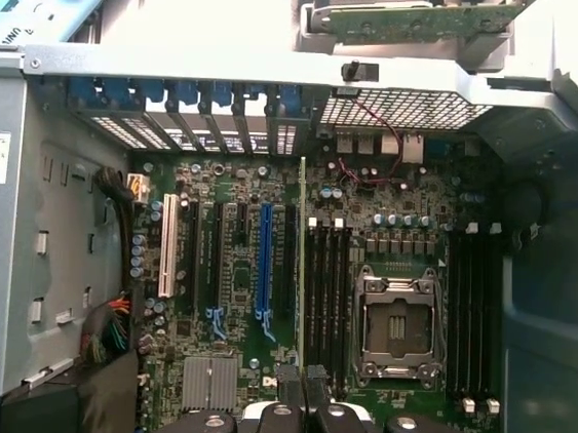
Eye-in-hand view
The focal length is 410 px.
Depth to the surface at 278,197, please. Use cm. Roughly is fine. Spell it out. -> thirty-five centimetres
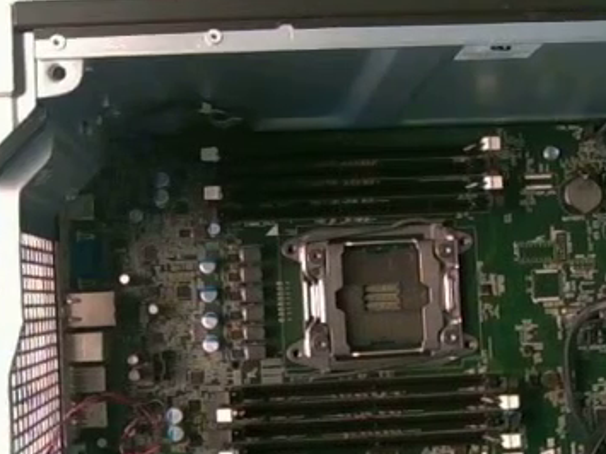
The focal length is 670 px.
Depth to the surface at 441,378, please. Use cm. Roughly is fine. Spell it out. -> thirty-six centimetres
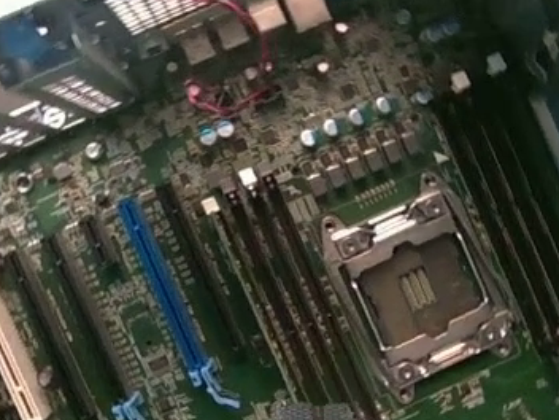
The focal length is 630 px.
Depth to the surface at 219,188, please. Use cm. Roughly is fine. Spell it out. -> thirty-one centimetres
